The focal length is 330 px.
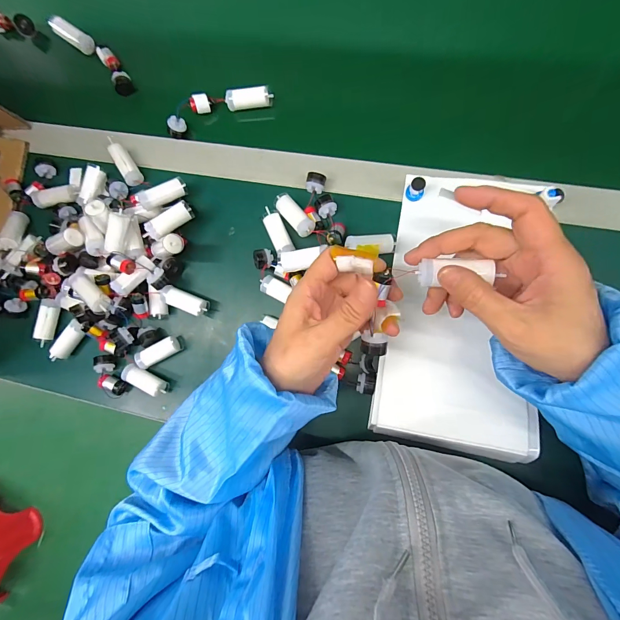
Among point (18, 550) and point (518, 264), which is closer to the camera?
point (518, 264)

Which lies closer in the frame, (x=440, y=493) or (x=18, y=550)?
(x=440, y=493)

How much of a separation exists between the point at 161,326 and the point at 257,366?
0.673ft

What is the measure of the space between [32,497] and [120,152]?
146.9cm

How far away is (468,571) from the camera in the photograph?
195 millimetres

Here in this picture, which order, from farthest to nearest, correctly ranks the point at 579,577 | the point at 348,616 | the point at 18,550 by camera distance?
the point at 18,550
the point at 579,577
the point at 348,616

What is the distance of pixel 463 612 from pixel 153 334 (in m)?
0.357

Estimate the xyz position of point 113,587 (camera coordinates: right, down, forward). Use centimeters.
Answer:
(-13.5, 19.0, 22.5)

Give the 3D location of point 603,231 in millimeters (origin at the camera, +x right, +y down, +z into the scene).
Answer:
(319, -86, 362)

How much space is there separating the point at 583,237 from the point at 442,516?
346 millimetres

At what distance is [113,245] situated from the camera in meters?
0.355

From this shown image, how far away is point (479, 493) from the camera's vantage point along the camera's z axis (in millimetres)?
226

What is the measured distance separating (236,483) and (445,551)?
0.156 meters

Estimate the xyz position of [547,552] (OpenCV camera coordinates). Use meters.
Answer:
(0.143, 0.146, 0.201)

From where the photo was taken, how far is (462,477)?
0.238 metres

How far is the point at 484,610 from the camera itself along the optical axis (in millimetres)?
177

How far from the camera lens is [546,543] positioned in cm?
20.4

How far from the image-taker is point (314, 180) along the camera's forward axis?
36.4 cm

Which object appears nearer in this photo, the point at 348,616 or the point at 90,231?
the point at 348,616

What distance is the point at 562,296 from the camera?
195mm

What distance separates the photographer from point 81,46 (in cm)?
42.6

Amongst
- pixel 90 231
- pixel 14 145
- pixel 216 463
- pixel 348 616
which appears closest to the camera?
pixel 348 616

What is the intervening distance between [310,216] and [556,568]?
0.337 metres
